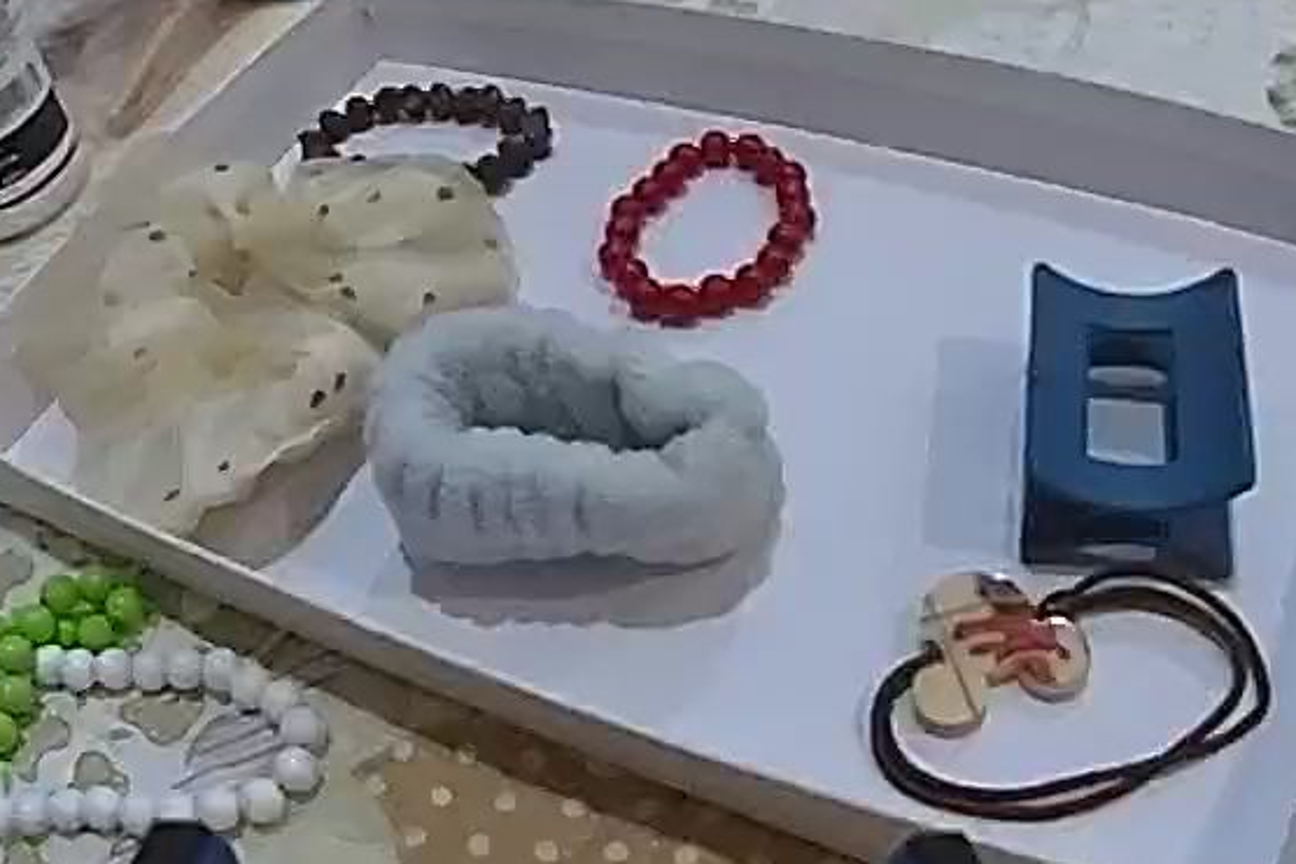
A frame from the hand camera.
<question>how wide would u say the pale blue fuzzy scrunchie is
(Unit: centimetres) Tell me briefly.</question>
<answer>Approximately 4.8 centimetres.</answer>
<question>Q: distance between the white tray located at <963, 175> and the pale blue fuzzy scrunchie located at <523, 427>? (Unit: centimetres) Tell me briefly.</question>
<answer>Estimated: 15.8 centimetres.</answer>
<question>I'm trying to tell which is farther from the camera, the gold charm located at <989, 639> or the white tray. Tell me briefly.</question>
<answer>The white tray is the more distant one.</answer>
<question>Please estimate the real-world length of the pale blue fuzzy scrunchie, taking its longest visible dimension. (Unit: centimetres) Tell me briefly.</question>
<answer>Roughly 7.9 centimetres.</answer>
